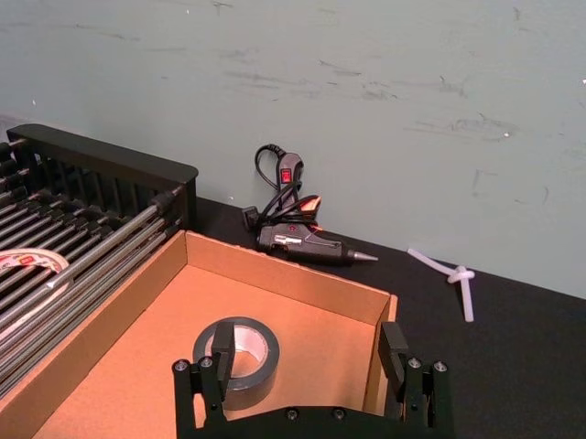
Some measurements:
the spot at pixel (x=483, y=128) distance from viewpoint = 0.31 m.
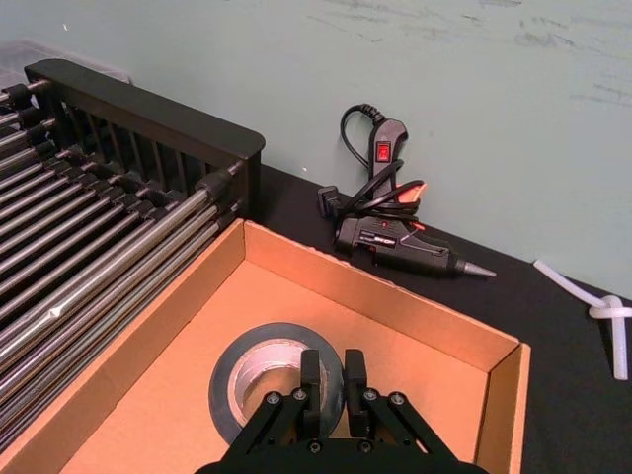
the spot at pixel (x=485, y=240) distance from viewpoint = 0.33 m.
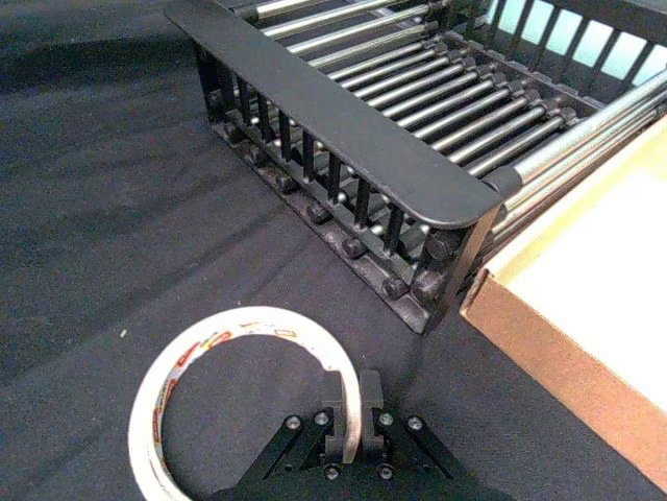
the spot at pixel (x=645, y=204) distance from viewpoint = 0.27 m.
